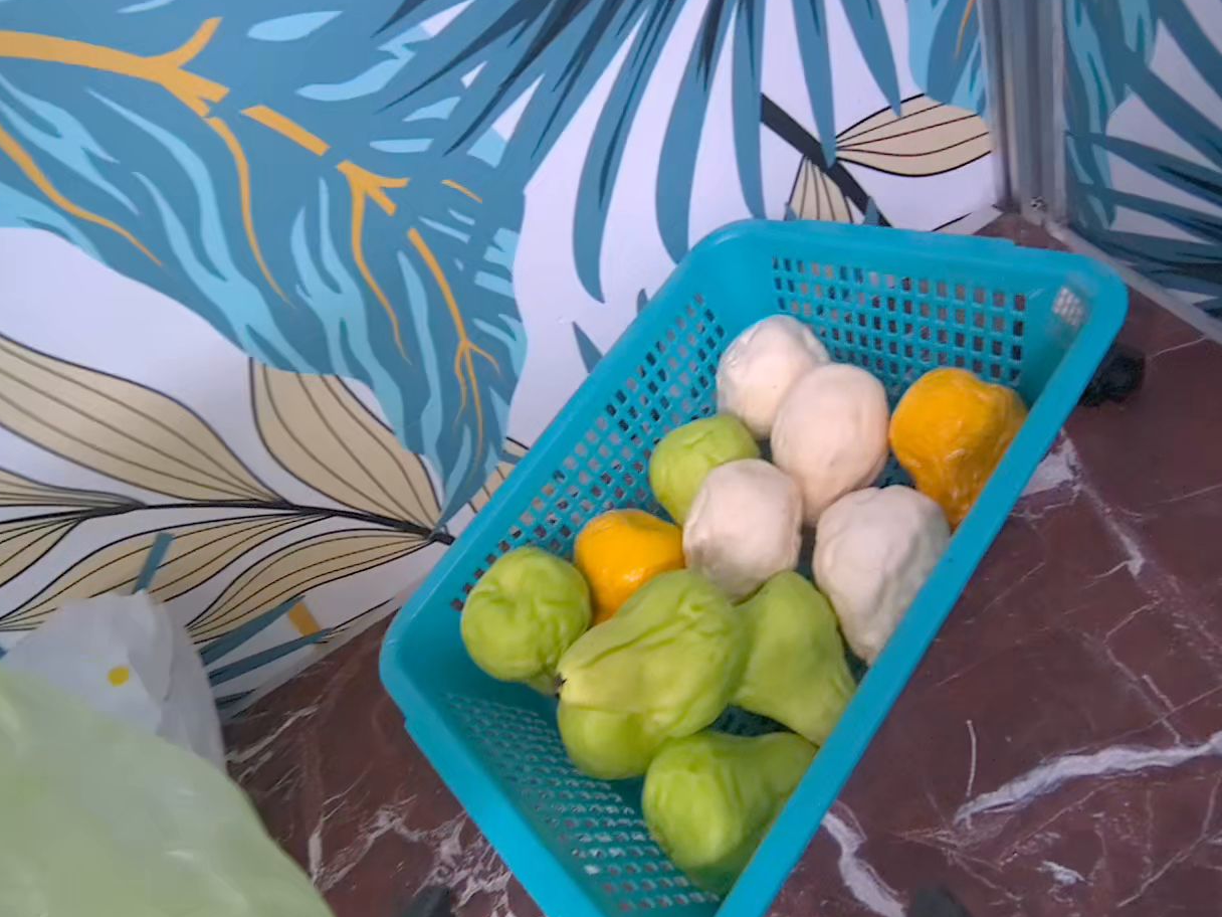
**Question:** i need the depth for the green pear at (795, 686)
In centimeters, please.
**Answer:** roughly 33.6 cm

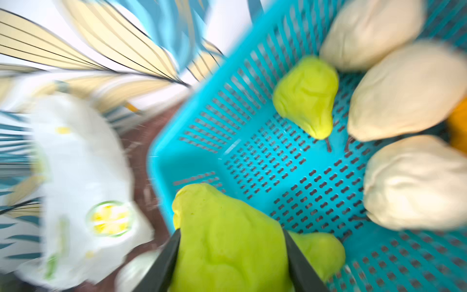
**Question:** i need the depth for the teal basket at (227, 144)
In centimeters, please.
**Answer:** roughly 27.1 cm

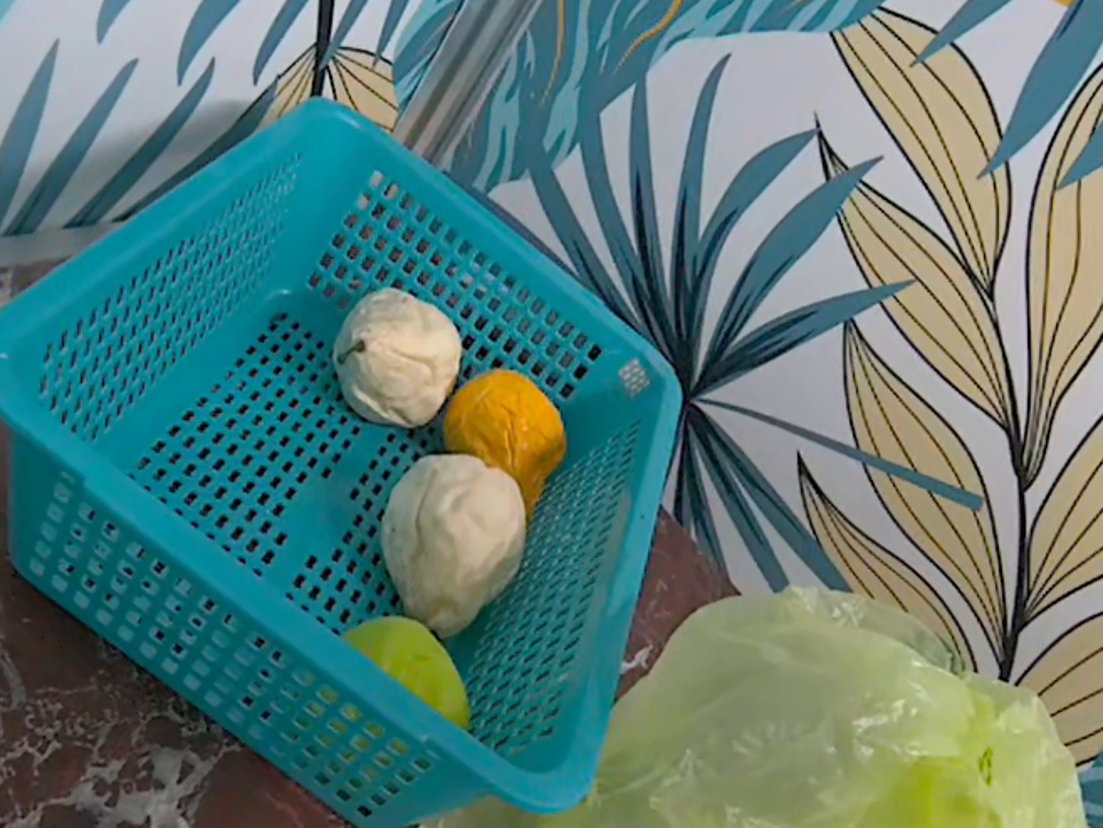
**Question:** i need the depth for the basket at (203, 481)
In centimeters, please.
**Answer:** roughly 55.2 cm

